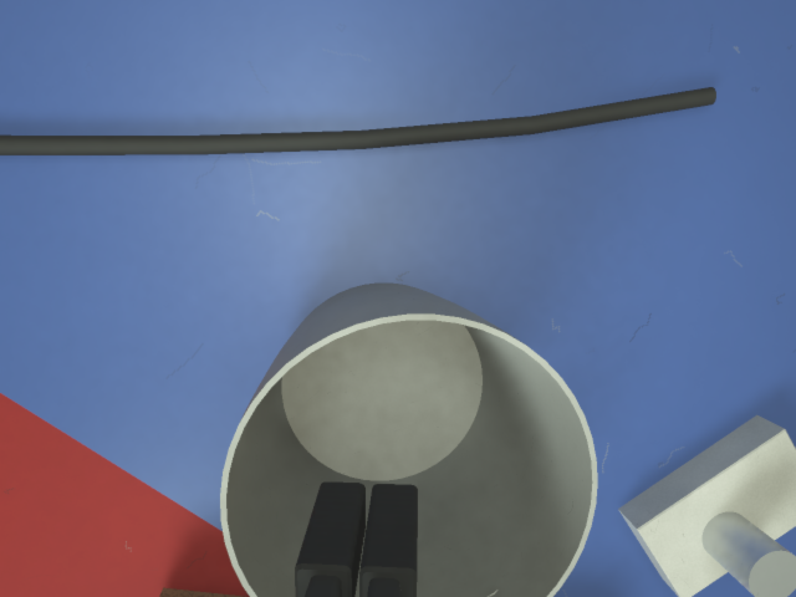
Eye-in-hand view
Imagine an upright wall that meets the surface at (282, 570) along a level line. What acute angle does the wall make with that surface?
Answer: 2 deg
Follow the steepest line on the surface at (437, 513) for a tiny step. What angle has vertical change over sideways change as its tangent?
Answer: 86 deg
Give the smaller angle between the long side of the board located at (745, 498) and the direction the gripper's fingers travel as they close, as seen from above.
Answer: 34 deg
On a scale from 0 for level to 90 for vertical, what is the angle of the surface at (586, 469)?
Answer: 87 deg
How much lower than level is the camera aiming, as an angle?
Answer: 79 deg
